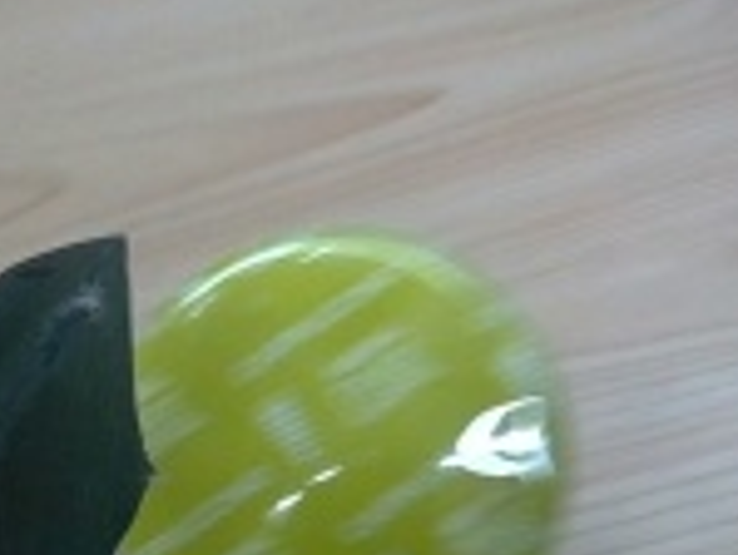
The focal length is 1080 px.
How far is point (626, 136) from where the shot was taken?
7.91 inches

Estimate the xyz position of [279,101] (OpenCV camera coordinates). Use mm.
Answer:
(-17, -33, 204)

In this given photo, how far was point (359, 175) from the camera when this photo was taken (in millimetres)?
193

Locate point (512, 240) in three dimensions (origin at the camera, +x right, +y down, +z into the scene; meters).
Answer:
(0.024, -0.006, 0.185)

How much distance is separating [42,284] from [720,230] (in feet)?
0.430

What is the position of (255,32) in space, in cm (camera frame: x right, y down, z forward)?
(-2.3, -4.9, 21.6)

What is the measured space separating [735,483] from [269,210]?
87 mm

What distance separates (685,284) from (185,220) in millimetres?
85

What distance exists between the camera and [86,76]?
20.7 centimetres

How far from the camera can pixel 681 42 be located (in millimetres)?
218

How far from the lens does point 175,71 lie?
8.19 inches

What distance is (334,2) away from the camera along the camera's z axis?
222 millimetres

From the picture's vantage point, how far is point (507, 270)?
18.1 cm

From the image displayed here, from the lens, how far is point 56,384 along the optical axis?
0.080 metres

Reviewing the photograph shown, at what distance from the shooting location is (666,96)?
20.8 centimetres
